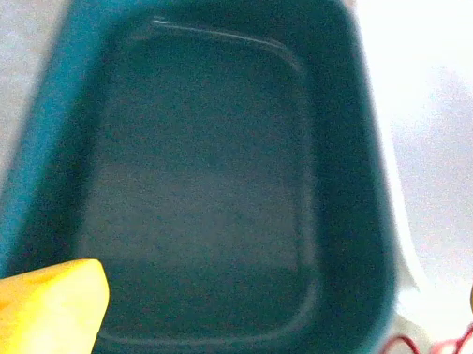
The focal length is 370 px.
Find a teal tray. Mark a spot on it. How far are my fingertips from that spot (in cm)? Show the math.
Where the fingertips would meet: at (289, 281), depth: about 9.4 cm
Teal tray: at (197, 154), depth: about 23.5 cm
Forward = object depth - fingertip depth = 23.5 - 9.4 = 14.1 cm
Right of the fingertips: about -5.7 cm
Down from the fingertips: about -3.0 cm
Straight-line distance = sqrt(forward^2 + right^2 + down^2) = sqrt(14.1^2 + (-5.7)^2 + (-3.0)^2) = 15.5 cm
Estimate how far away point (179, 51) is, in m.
0.27
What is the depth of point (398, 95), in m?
0.31
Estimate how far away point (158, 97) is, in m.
0.25
